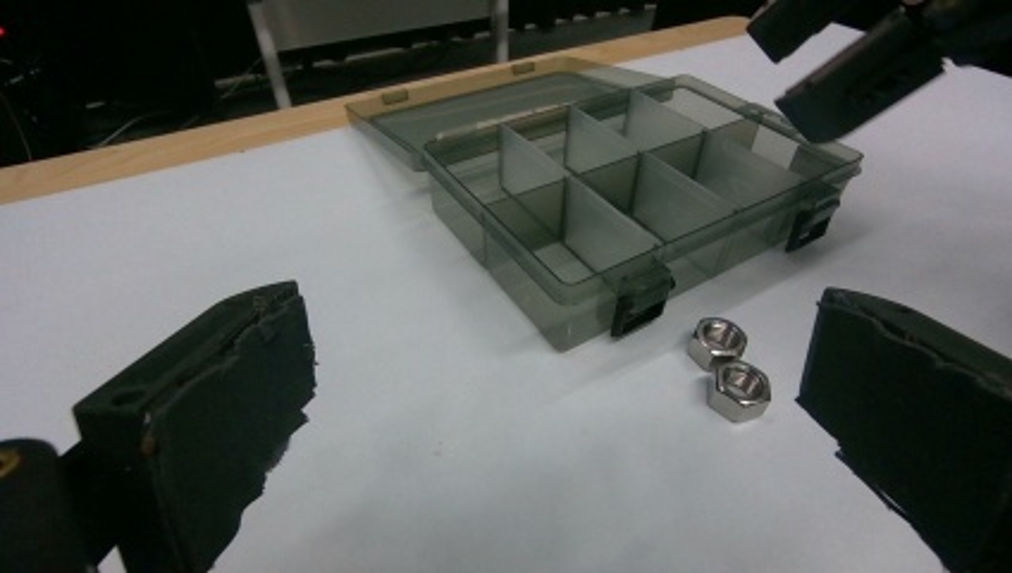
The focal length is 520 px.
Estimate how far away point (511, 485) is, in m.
0.182
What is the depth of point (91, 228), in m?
0.286
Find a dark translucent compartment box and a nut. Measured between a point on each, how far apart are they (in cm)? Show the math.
Dark translucent compartment box: at (671, 173), depth ≈ 25.9 cm
Nut: at (738, 395), depth ≈ 19.6 cm
Offset in the image plane ≈ 9.8 cm
Depth offset = 25.9 - 19.6 = 6.3 cm
Total distance = √(offset in the image plane² + depth offset²) = √(9.8² + 6.3²) = 11.7 cm
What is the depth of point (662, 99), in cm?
35.1
